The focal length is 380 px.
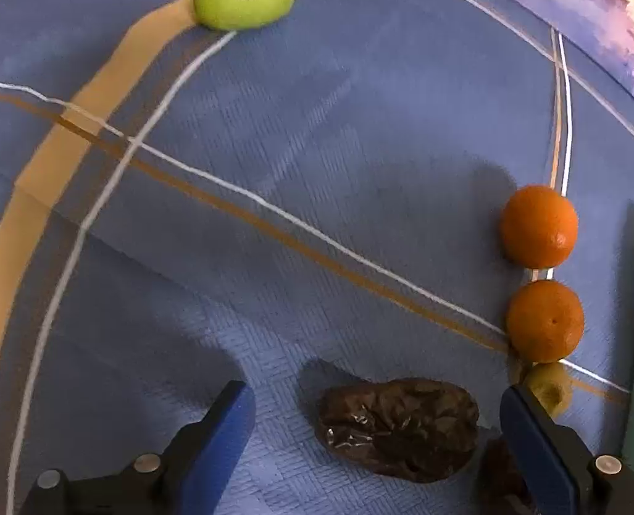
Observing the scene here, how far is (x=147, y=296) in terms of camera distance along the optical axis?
0.411ft

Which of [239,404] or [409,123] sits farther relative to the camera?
[409,123]

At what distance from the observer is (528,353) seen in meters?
0.137

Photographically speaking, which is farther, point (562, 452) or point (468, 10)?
point (468, 10)

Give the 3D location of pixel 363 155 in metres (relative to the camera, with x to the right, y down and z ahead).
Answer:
(0.019, -0.044, 0.159)

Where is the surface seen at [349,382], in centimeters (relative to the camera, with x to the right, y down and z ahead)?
(1.1, 4.5, 13.1)

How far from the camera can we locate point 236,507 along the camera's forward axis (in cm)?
11.0

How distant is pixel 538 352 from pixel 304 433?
0.327 feet

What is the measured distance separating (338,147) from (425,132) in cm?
4.6

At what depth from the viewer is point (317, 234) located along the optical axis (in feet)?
0.474

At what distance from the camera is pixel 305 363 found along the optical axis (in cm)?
13.0

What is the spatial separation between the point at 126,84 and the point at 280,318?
126 millimetres

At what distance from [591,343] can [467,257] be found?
92 millimetres

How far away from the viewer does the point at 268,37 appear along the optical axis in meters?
0.168

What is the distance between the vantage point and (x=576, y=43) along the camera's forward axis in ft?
0.819

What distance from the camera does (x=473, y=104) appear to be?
0.183 meters

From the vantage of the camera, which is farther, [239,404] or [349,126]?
[349,126]

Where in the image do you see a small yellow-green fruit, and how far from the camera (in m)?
(550, 386), 0.130 m
